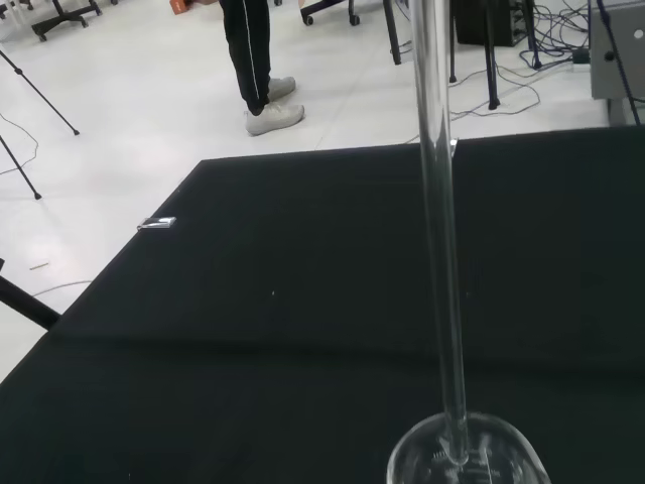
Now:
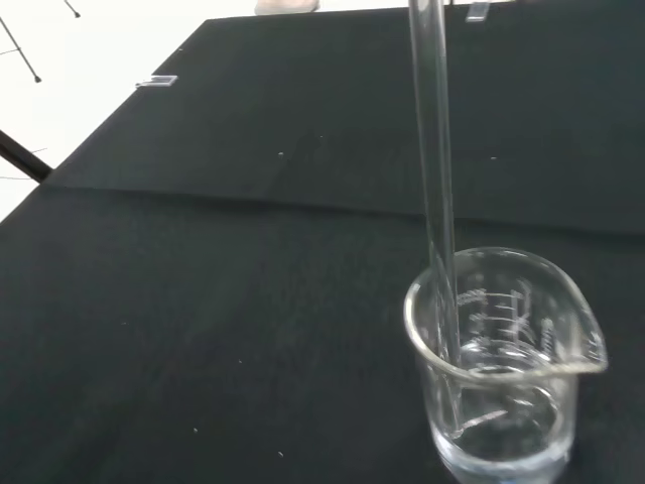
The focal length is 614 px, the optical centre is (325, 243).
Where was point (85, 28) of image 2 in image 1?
[84, 146]
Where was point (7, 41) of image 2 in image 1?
[8, 160]
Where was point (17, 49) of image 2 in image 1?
[18, 168]
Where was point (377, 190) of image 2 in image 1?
[365, 332]
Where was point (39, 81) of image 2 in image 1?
[40, 197]
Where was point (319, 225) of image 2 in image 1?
[312, 370]
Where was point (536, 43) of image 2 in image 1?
[503, 182]
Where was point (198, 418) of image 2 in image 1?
out of view
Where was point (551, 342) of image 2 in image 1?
out of view
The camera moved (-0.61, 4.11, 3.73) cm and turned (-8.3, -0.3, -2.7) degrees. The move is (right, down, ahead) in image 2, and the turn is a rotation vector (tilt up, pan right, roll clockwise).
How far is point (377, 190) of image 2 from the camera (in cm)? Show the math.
Match in image 1: (365, 332)
Lens distortion: small
With the camera's turn undone = (365, 332) rotated by (8.3, 0.3, 2.7) degrees = (366, 244)
Disparity in y = 244 − 190 = 54 px
Pixels from centre = 244 − 243 = 1 px
Depth = (focal length × move down − pixels from centre × move ahead) ÷ disparity = (614 × 4.11 − 1 × 3.73) ÷ 54 = (2523.54 − 3.73) ÷ 54 = 2519.81 ÷ 54 = 46.7 cm
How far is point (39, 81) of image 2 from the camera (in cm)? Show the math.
Match in image 1: (40, 197)
Lens distortion: small
With the camera's turn undone = (40, 197) rotated by (8.3, 0.3, 2.7) degrees = (42, 92)
Disparity in y = 92 − 81 = 11 px
Pixels from centre = 92 − 243 = -151 px
Depth = (focal length × move down − pixels from centre × move ahead) ÷ disparity = (614 × 4.11 − (-151) × 3.73) ÷ 11 = (2523.54 − (-563.23)) ÷ 11 = 3086.77 ÷ 11 = 280.6 cm
